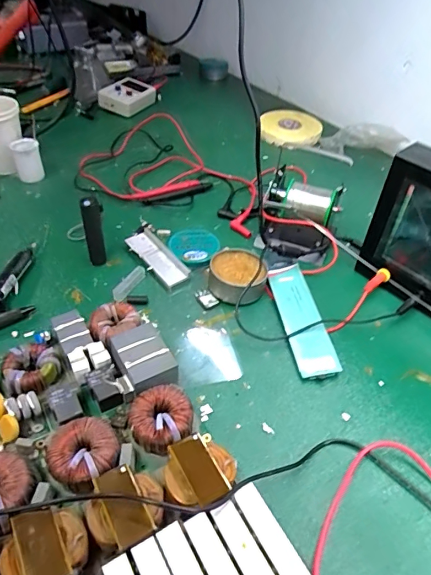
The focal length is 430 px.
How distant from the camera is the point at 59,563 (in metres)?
0.266

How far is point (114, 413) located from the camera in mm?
368

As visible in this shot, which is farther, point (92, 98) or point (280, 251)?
point (92, 98)

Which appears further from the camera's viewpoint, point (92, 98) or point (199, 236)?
point (92, 98)

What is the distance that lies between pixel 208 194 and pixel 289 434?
376 millimetres

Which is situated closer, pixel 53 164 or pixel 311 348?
pixel 311 348

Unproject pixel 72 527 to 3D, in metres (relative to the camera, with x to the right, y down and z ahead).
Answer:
(-0.094, 0.158, 0.285)

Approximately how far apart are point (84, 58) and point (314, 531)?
0.825 metres

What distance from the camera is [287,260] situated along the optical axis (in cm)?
50.3

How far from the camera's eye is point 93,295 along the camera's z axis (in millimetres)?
475

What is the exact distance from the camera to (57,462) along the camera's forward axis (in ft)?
1.025

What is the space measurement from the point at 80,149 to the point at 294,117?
38.8 cm

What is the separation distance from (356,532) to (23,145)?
0.611 m

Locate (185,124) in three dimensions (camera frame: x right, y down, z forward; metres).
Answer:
(-0.057, -0.309, 0.825)

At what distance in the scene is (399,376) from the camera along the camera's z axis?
16.38 inches

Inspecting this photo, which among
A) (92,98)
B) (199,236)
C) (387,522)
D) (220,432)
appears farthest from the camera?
(92,98)

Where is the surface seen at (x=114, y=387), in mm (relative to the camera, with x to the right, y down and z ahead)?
(-85, 84, 365)

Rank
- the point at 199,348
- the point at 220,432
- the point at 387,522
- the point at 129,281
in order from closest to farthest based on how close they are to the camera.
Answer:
the point at 387,522, the point at 220,432, the point at 129,281, the point at 199,348

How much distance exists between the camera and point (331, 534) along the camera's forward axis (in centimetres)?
31.2

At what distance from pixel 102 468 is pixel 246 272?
0.831ft

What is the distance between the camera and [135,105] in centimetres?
82.1

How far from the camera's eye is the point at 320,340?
0.431m

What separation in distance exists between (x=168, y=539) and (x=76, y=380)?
0.156 meters
